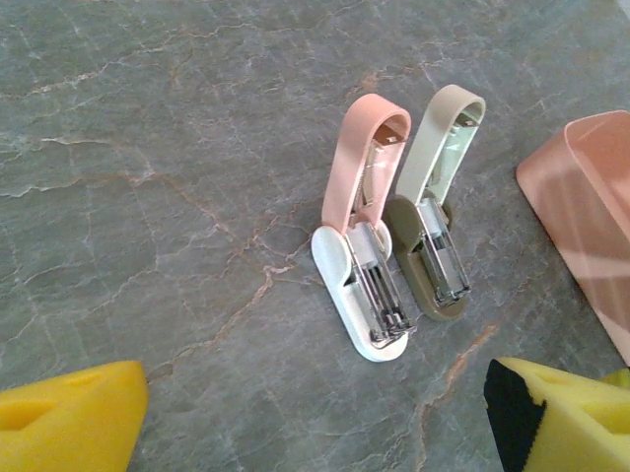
estimated 3D distance, the table seen at (x=147, y=196) to the olive stapler seen at (x=433, y=221):
13.7 centimeters
estimated 3D distance, the point at (x=379, y=317) to the pink stapler seen at (x=366, y=231):
3.8 centimeters
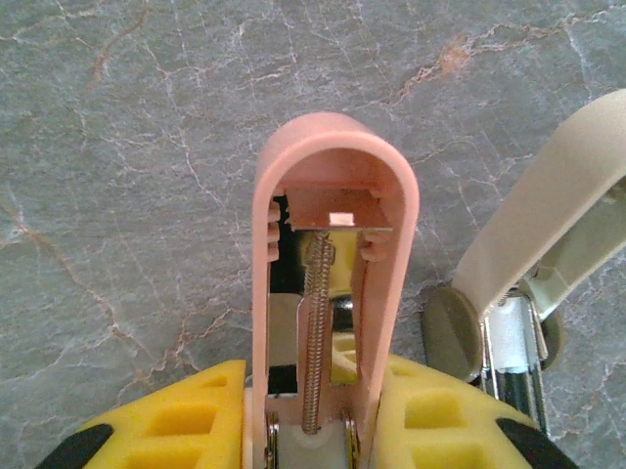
estimated 3D distance, the point at (x=362, y=216) to the beige stapler seen at (x=549, y=225):
3.9 centimeters
estimated 3D distance, the counter seen at (x=127, y=148) to the pink stapler seen at (x=333, y=196):
7.9 centimeters
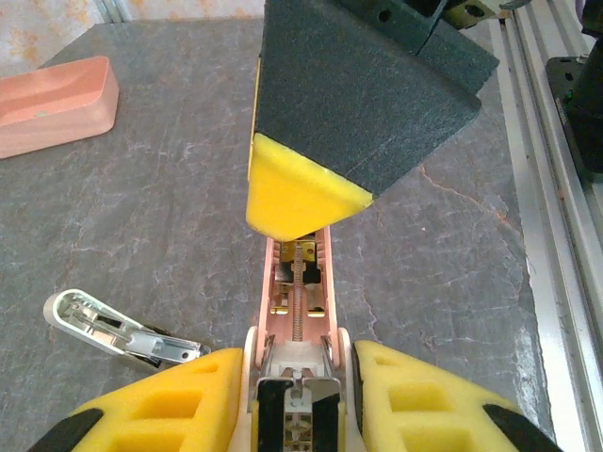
estimated 3D distance, the point at (x=560, y=201) to the pink stapler seen at (x=300, y=283):
29.2 centimeters
estimated 3D distance, the white stapler seen at (x=114, y=330) to the point at (x=263, y=120):
21.4 centimeters
